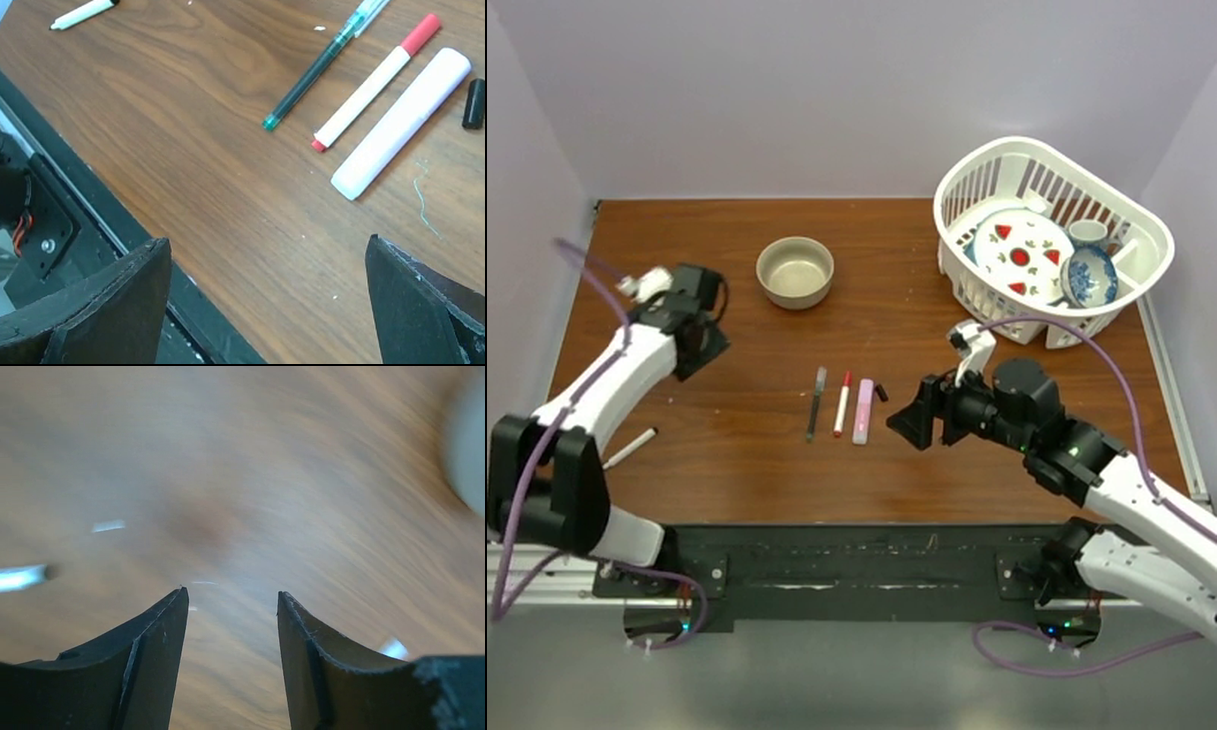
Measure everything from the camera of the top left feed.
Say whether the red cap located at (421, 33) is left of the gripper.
No.
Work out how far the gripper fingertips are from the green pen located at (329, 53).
9.4 inches.
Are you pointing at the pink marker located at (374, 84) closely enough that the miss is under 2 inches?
No.
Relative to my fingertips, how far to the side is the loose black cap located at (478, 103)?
Right by 5.2 inches.
